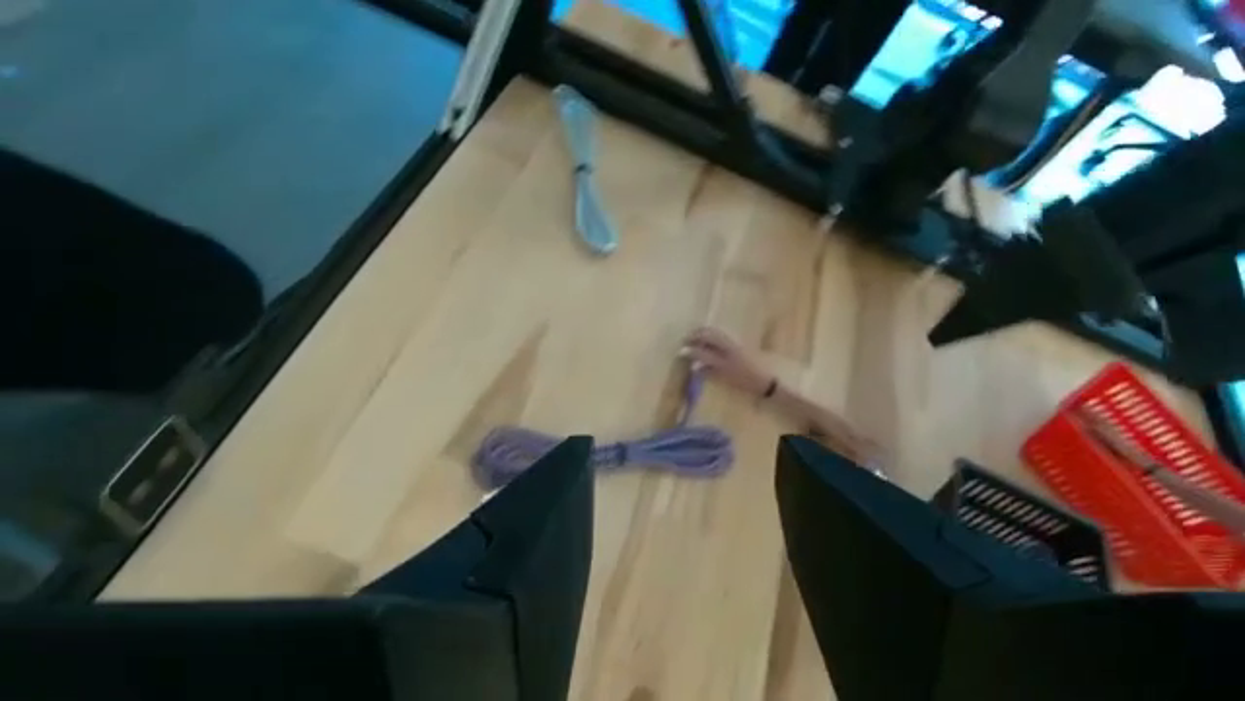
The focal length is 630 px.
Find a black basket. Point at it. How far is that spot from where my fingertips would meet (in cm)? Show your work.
Where the fingertips would meet: at (695, 458), depth ≈ 10.9 cm
Black basket: at (983, 499), depth ≈ 41.6 cm
Ahead = object depth − fingertip depth = 41.6 − 10.9 = 30.7 cm
Right of the fingertips ≈ 22.1 cm
Down from the fingertips ≈ 8.0 cm
Total distance = √(ahead² + right² + down²) = √(30.7² + 22.1² + 8.0²) = 38.7 cm
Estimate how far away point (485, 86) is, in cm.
51.6
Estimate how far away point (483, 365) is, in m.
0.399
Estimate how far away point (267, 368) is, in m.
0.354
